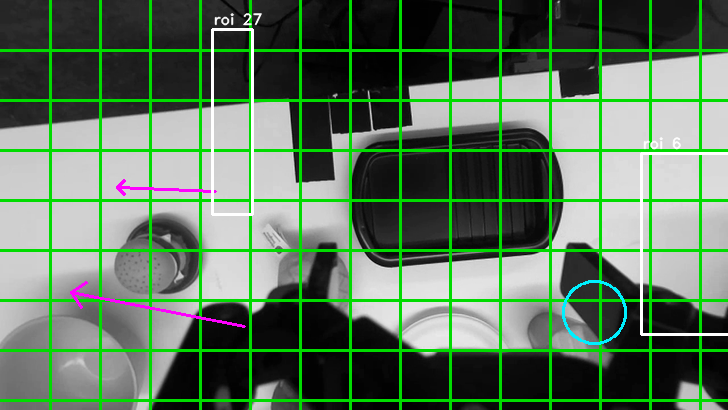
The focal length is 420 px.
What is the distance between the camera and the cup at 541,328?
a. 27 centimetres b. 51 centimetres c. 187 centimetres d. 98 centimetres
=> b. 51 centimetres
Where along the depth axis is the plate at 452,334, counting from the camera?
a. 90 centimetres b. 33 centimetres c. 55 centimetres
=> c. 55 centimetres
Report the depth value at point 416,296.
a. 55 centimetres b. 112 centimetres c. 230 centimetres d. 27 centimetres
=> a. 55 centimetres
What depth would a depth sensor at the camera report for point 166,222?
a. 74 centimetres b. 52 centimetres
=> b. 52 centimetres
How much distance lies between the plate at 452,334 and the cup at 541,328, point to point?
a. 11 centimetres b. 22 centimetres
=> a. 11 centimetres
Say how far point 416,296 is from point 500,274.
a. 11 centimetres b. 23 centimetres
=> a. 11 centimetres
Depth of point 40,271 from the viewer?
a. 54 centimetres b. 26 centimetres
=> a. 54 centimetres
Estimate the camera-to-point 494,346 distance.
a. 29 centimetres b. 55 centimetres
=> b. 55 centimetres
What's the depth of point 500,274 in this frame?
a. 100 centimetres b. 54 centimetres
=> b. 54 centimetres
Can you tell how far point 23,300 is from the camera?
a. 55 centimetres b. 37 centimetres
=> a. 55 centimetres
